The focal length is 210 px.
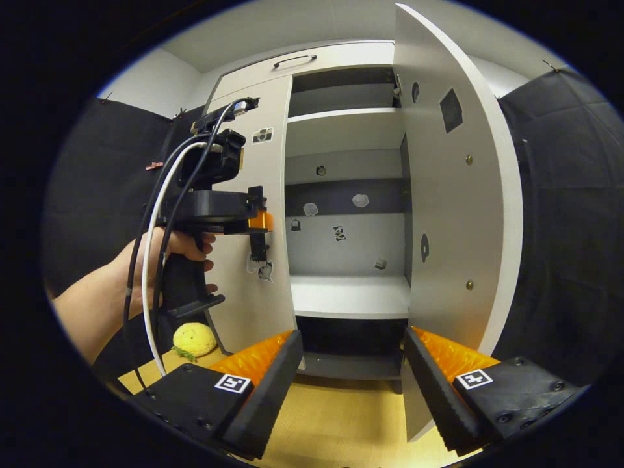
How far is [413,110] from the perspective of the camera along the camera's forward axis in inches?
9.53

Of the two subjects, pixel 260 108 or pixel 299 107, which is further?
pixel 299 107

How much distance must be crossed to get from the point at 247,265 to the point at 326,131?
1.248ft

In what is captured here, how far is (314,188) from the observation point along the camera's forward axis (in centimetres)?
63.4

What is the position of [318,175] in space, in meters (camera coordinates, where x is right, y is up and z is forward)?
(0.017, 0.205, 0.626)

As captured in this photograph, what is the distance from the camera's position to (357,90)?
40.9cm

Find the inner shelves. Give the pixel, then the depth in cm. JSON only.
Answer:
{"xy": [348, 296], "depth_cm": 45.0}

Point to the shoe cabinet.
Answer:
(322,61)

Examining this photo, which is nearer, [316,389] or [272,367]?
[272,367]

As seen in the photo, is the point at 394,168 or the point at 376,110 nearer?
the point at 376,110

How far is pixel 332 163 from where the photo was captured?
0.610 m

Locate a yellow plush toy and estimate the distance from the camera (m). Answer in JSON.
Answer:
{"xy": [194, 338], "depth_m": 0.508}

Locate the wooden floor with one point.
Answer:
(335, 423)

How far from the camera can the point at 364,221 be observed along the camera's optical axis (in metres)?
0.610

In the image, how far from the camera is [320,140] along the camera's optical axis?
1.655 ft

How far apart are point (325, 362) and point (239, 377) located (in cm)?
43.6

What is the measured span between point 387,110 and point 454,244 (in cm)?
34.1

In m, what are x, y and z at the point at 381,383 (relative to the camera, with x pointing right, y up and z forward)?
(0.159, -0.447, 0.388)

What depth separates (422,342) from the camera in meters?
0.106

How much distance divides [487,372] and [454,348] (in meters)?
0.042

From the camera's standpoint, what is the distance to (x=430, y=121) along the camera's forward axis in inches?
7.20
